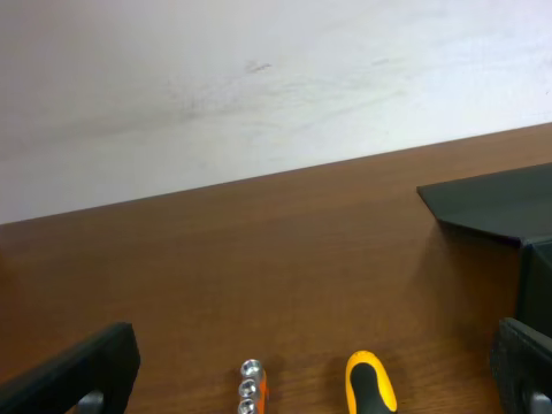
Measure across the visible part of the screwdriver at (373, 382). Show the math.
Physical size ≈ 2.9 cm
Endpoints: (345, 382), (390, 382)
Size in pixels = 390 - 345 = 45 px
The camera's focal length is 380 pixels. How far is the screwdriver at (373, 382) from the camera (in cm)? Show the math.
Depth = focal length * physical size / size in pixels = 380 * 2.9 / 45 = 24.5 cm
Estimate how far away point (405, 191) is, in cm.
50.8
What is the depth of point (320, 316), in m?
0.335
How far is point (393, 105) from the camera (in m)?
0.595
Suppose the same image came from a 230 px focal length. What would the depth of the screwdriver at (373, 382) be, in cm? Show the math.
Depth = focal length * physical size / size in pixels = 230 * 2.9 / 45 = 14.8 cm
